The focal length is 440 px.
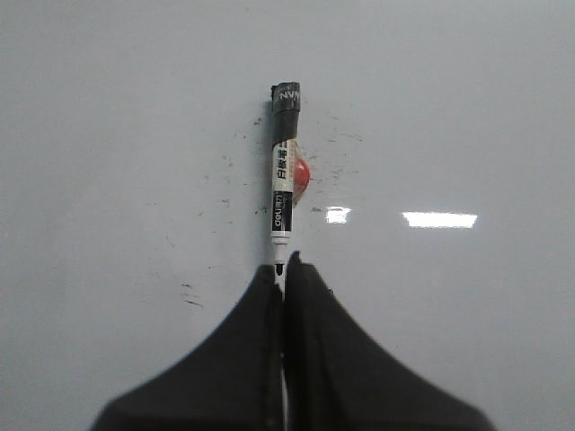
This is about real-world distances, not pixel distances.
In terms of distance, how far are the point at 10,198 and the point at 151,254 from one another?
4.67 inches

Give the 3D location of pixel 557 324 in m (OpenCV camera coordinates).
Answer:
(0.195, 0.093, 0.321)

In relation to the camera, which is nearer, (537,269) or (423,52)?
(537,269)

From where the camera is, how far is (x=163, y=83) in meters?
0.351

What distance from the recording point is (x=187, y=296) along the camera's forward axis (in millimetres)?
330

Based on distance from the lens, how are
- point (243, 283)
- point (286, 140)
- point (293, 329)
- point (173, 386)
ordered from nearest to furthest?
point (173, 386), point (293, 329), point (286, 140), point (243, 283)

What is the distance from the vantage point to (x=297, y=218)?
1.099 feet

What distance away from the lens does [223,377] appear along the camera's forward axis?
67 millimetres

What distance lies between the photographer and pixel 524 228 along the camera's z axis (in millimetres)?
332

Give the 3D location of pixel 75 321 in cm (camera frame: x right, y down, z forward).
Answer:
(-15.8, 9.4, 33.0)

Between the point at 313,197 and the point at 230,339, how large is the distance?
0.845 ft

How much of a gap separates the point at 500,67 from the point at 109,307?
352 mm

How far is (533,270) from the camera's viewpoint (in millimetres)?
327

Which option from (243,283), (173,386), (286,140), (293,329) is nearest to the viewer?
(173,386)

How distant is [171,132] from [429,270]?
22.3cm

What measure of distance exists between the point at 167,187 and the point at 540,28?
0.319 meters

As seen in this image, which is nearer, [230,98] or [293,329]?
[293,329]

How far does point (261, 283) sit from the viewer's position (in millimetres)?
112

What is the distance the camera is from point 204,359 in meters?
0.074

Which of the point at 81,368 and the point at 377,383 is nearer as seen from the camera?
the point at 377,383

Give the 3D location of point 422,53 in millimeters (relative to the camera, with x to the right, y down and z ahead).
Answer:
(106, -113, 350)

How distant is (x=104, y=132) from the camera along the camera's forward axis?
0.347 metres

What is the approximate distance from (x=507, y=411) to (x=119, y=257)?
11.93 inches
